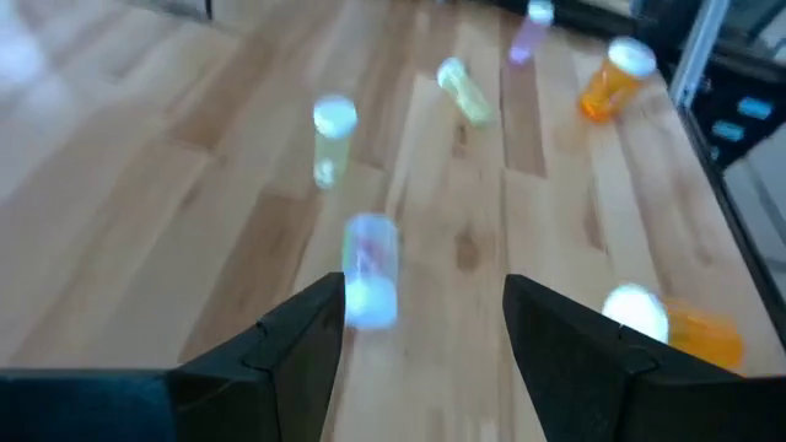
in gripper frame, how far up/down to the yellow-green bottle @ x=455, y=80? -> Up: 0.055 m
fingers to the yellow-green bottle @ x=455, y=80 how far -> 0.319 m
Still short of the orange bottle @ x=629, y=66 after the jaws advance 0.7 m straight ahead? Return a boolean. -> False
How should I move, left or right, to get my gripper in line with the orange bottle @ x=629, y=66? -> Right
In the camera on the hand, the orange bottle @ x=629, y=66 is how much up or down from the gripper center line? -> Up: 0.069 m
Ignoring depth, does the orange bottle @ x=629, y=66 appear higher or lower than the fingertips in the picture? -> Higher
